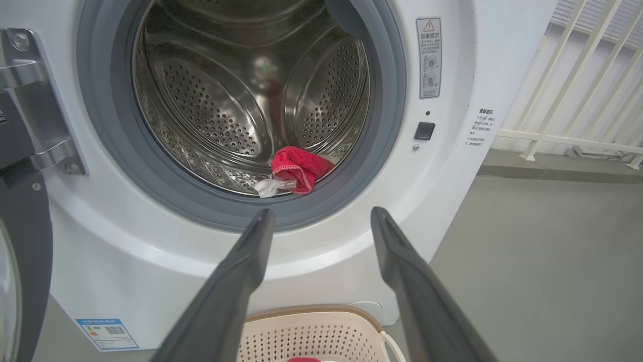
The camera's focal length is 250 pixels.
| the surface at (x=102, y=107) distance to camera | 0.23 m. |
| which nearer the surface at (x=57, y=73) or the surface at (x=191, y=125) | The surface at (x=57, y=73). |
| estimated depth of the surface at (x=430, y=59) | 0.26 m. |
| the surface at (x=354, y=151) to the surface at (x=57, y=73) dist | 0.32 m. |
